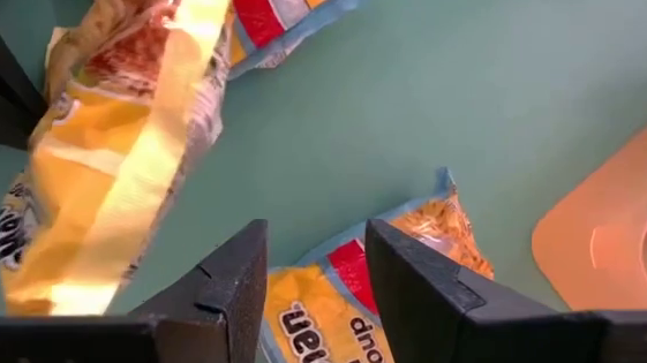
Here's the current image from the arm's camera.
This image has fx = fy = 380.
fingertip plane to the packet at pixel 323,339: 28 mm.
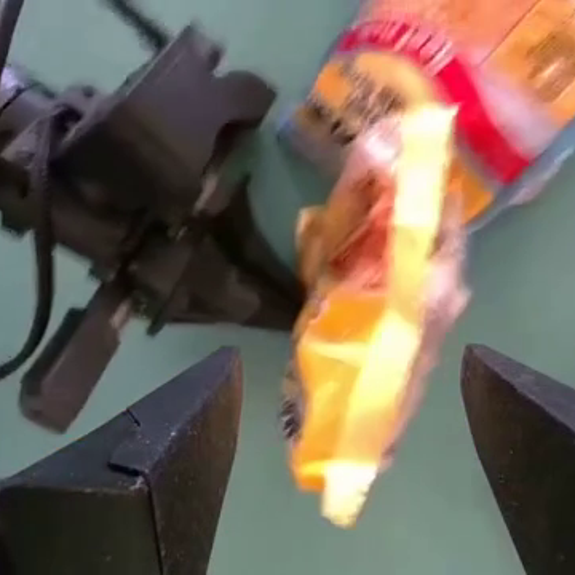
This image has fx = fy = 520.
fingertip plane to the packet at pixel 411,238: 38 mm.
